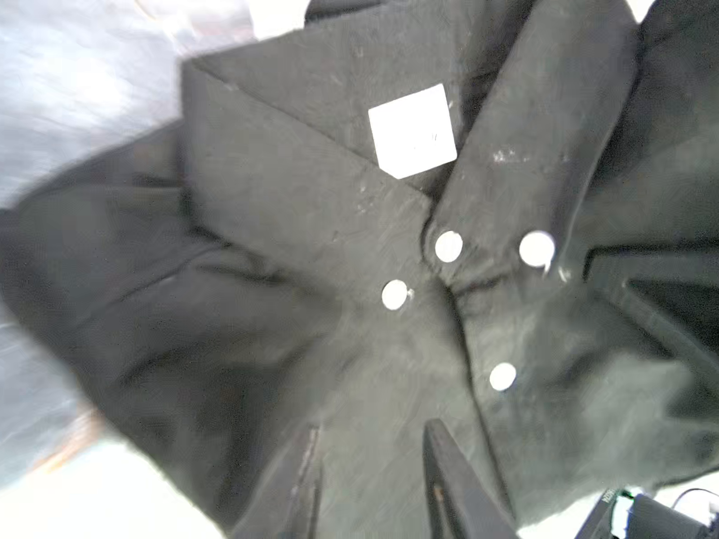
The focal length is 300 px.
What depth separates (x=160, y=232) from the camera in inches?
4.55

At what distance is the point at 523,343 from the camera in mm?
135

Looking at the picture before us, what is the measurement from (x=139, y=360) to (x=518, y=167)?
15.9 centimetres

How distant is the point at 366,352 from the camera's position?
0.136m

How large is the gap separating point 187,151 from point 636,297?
173 millimetres

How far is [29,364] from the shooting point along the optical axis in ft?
0.338

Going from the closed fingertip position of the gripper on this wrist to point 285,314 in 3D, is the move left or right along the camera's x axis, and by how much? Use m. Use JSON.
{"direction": "left", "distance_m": 0.033}

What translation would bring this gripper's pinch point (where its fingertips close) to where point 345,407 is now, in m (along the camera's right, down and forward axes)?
(-0.008, 0.007, 0.037)

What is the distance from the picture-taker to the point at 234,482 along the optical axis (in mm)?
113

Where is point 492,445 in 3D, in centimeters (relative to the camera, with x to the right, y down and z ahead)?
(6.4, 7.9, 14.5)

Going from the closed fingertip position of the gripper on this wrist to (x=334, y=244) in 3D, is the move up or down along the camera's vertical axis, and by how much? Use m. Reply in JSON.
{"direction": "up", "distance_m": 0.059}

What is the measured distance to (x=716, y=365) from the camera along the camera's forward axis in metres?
0.092

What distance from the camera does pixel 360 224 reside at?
0.125m

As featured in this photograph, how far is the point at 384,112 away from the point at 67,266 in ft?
0.414

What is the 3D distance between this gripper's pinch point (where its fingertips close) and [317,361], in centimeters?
4.1

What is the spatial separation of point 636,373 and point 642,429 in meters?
0.028

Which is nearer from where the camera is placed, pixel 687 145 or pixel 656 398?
pixel 687 145

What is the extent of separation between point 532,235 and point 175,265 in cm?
13.9

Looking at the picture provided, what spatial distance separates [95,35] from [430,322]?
169 millimetres

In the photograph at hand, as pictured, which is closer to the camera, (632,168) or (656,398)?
(632,168)

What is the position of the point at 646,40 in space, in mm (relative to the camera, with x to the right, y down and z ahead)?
(105, -78, 107)

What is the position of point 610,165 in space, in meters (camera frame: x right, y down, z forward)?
(0.094, -0.036, 0.111)

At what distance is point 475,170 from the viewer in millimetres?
121

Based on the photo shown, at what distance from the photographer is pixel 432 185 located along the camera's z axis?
0.127 meters
